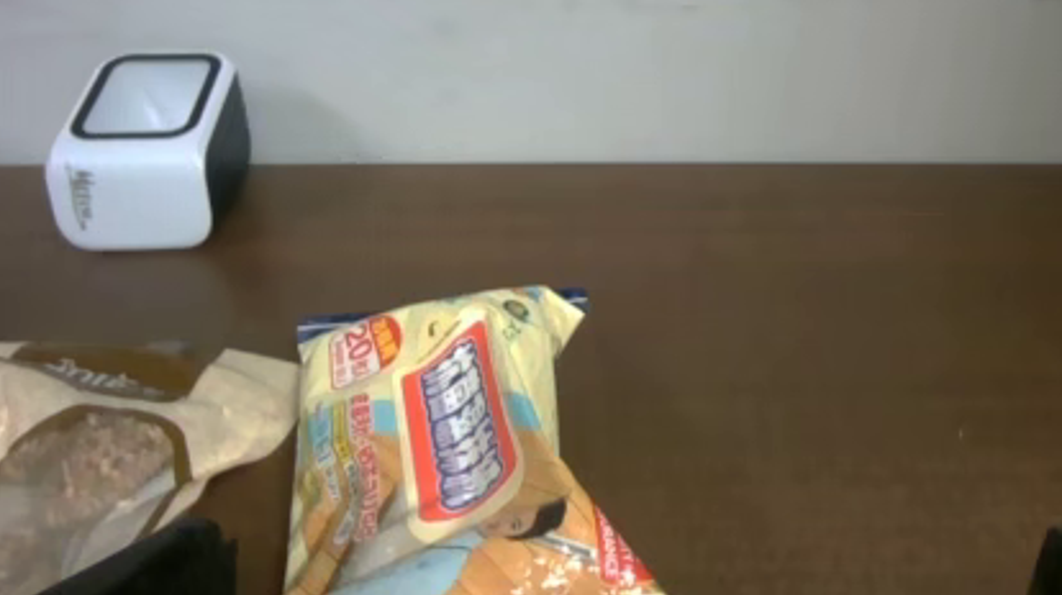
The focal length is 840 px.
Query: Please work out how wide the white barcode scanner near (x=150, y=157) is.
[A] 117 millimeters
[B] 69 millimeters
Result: A
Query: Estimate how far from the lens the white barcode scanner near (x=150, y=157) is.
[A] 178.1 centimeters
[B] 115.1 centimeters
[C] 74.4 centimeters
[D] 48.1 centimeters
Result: D
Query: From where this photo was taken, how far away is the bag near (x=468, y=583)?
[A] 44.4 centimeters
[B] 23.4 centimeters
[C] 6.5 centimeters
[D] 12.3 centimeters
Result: B
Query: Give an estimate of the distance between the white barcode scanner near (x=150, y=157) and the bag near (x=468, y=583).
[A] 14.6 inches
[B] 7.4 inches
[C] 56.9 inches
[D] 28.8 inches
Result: A
